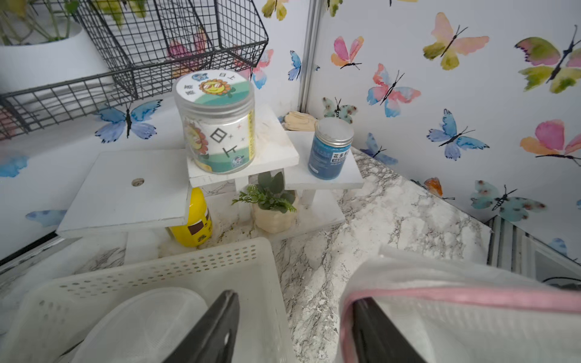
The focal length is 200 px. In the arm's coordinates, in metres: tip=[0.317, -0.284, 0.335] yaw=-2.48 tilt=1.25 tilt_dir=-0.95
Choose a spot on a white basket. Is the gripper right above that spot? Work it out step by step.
White basket: pixel (156, 271)
Where the gripper would land: below the picture
Gap right in the picture ≈ -0.194 m
Gap up in the picture ≈ 0.107 m
Picture right, in the arm's axes = (cos(yaw), sin(yaw)) = (cos(-2.48), sin(-2.48)) = (-0.789, -0.614)
Picture up, in the arm's axes = (-sin(yaw), cos(yaw)) = (0.614, -0.789)
Move = gap right * picture right + gap up * picture up = -0.194 * (-0.789, -0.614) + 0.107 * (0.614, -0.789) = (0.219, 0.035) m
New position = tip + move = (0.317, -0.284) + (0.219, 0.035) = (0.536, -0.249) m
Length of the move = sqrt(0.219^2 + 0.035^2) = 0.222 m
Lined up (within 0.02 m)? 0.222 >= 0.02, so no
